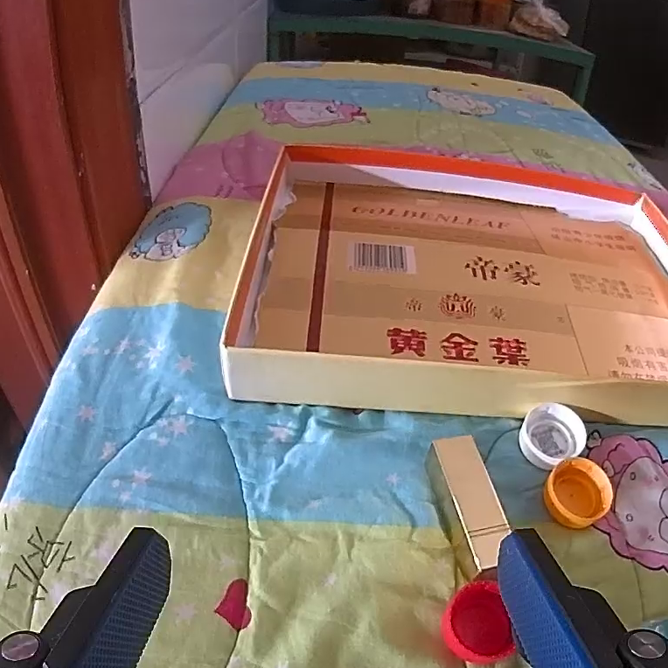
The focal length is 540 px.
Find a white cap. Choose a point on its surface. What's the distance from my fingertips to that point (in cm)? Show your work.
Where the fingertips would meet: pixel (337, 532), depth ≈ 13.1 cm
White cap: pixel (552, 434), depth ≈ 23.7 cm
Ahead = object depth - fingertip depth = 23.7 - 13.1 = 10.6 cm
Right of the fingertips ≈ 9.9 cm
Down from the fingertips ≈ -1.5 cm
Straight-line distance = √(ahead² + right² + down²) = √(10.6² + 9.9² + (-1.5)²) = 14.6 cm
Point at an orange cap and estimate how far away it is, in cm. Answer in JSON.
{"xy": [578, 490], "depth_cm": 21.8}
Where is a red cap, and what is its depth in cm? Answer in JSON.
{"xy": [476, 622], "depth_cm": 17.6}
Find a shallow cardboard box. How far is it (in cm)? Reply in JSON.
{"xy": [489, 397], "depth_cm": 23.8}
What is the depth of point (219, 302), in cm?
29.5
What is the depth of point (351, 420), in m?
0.244
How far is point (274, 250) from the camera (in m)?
0.323
